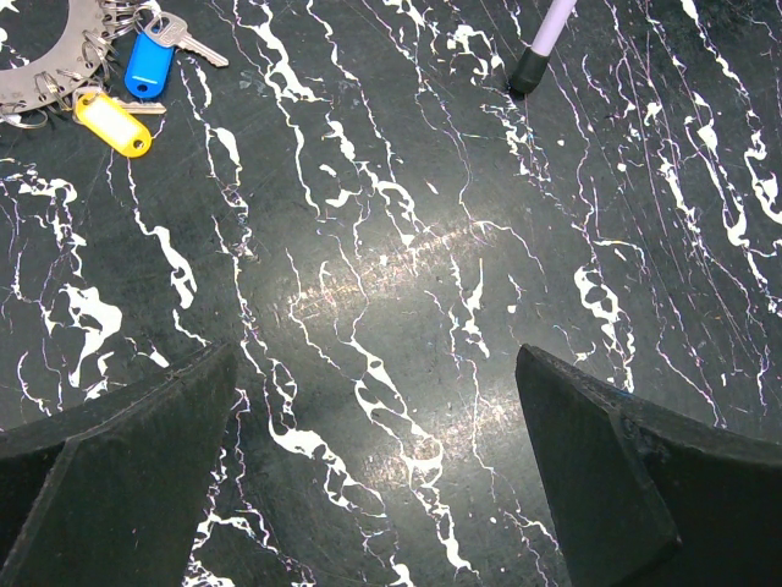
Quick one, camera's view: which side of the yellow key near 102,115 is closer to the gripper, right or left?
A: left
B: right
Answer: B
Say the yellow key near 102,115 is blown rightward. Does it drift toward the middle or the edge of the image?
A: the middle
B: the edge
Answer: A
